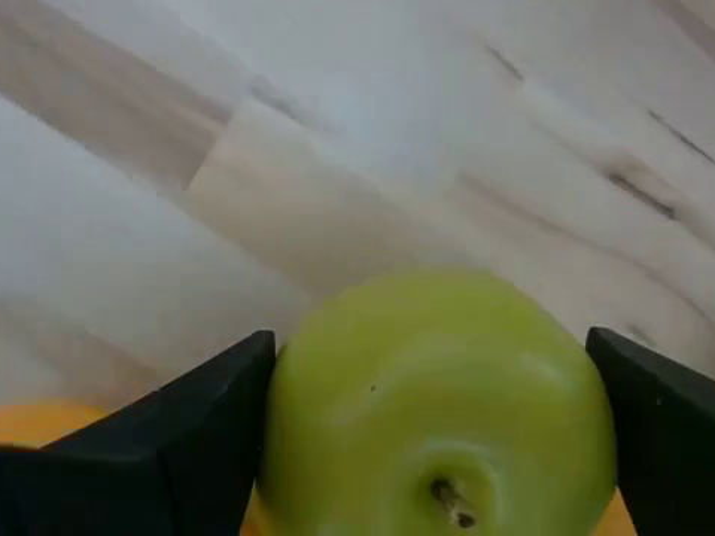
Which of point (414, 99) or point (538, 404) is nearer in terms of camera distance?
point (538, 404)

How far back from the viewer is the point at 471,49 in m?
0.136

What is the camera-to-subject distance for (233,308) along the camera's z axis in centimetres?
13.9

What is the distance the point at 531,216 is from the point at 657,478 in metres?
0.083

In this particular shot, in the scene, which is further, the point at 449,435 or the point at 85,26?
the point at 85,26

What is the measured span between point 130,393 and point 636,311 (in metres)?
0.154

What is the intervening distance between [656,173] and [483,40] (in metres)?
0.066

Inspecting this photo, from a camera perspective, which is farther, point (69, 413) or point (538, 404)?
point (69, 413)

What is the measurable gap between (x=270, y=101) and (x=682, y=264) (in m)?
0.134

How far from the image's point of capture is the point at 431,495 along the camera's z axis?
0.078 m

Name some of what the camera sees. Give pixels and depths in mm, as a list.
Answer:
- green apple (438, 402): 77 mm

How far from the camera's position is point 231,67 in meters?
0.132

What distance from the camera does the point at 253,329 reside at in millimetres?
140

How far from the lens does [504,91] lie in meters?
0.137

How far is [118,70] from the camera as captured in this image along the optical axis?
13.0 cm

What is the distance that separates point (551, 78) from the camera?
0.452 ft

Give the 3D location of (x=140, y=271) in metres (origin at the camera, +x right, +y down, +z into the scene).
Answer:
(-0.061, 0.001, 0.136)

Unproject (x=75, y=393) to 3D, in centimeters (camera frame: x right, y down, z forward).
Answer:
(-8.0, 3.6, 13.9)
